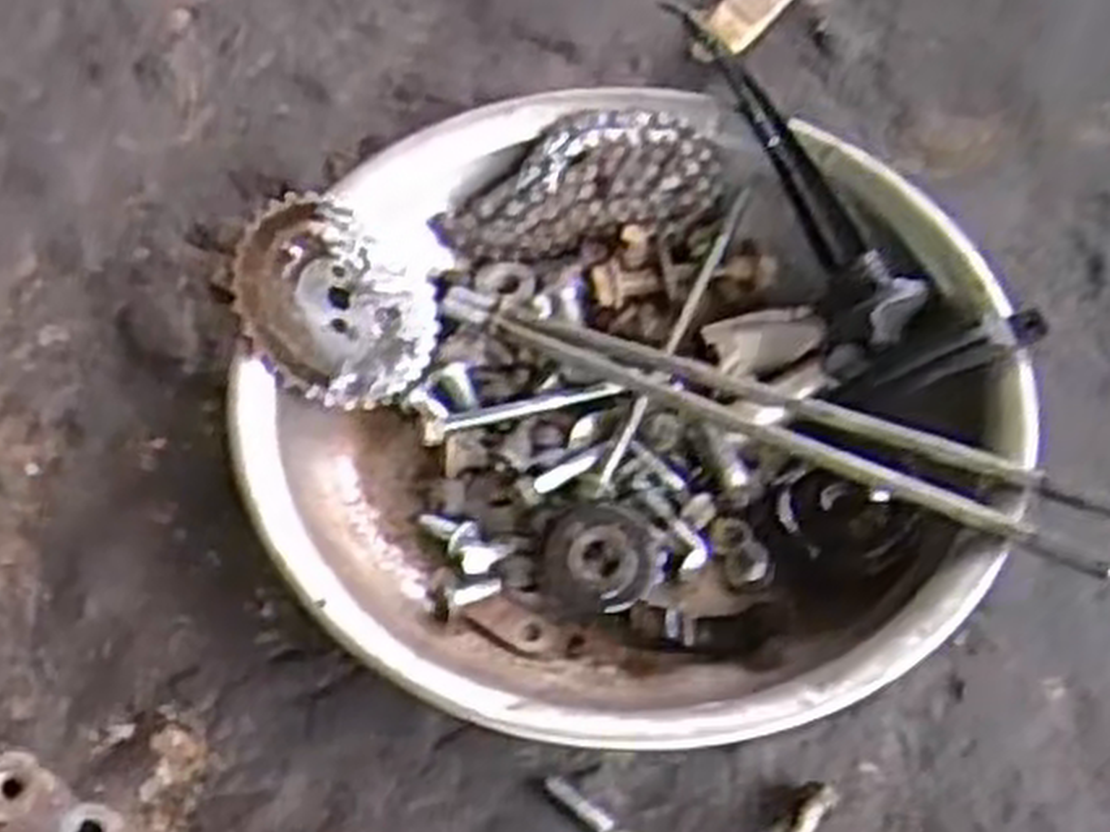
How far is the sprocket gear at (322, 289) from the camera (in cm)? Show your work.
Edge pixels: (240, 237), (423, 374)
True span ~ 6.6 cm
Span in the image = sqrt((423 - 240)**2 + (374 - 237)**2) = 229 px
Focal length ~ 1300 px
Distance = focal length * true span / span in the image = 1300 * 6.6 / 229 = 37.5 cm
